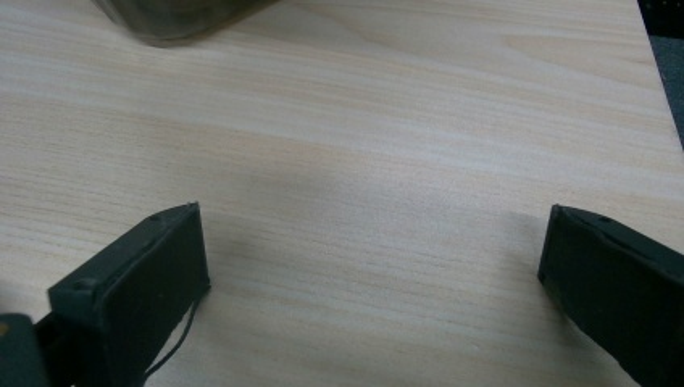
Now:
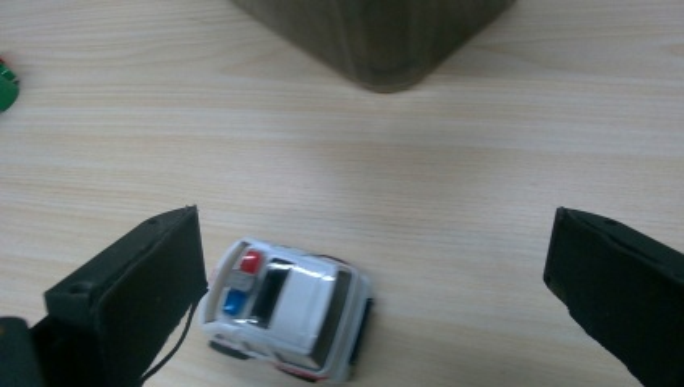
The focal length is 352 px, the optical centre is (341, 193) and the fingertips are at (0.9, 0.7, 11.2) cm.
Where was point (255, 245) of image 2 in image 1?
out of view
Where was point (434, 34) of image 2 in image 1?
out of view
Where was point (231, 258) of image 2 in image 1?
out of view
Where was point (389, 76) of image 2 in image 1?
[165, 24]
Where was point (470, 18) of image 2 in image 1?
out of view
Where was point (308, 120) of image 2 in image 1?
[41, 68]
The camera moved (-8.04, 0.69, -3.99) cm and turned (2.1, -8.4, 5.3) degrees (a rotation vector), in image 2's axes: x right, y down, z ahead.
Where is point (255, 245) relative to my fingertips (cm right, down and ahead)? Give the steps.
In image 1: out of view, so can't triangulate
Depth by eye ≈ 11.8 cm
Right of the camera = (x − centre x) × depth ÷ focal length = (255 − 341) × 11.8 ÷ 352 = -2.9 cm
Down from the camera = (y − centre y) × depth ÷ focal length = (245 − 193) × 11.8 ÷ 352 = 1.7 cm
From the fingertips = (right, down, depth) − fingertips = (-2.9, 1.7, 11.8) − (0.9, 0.7, 11.2) = (-3.8, 1.0, 0.6) cm
Between the fingers? maybe
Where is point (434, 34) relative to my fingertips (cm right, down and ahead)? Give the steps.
In image 1: out of view, so can't triangulate
Depth by eye ≈ 17.8 cm
Right of the camera = (x − centre x) × depth ÷ focal length = (434 − 341) × 17.8 ÷ 352 = 4.7 cm
Down from the camera = (y − centre y) × depth ÷ focal length = (34 − 193) × 17.8 ÷ 352 = -8.0 cm
From the fingertips = (right, down, depth) − fingertips = (4.7, -8.0, 17.8) − (0.9, 0.7, 11.2) = (3.8, -8.7, 6.6) cm
Between the fingers? no
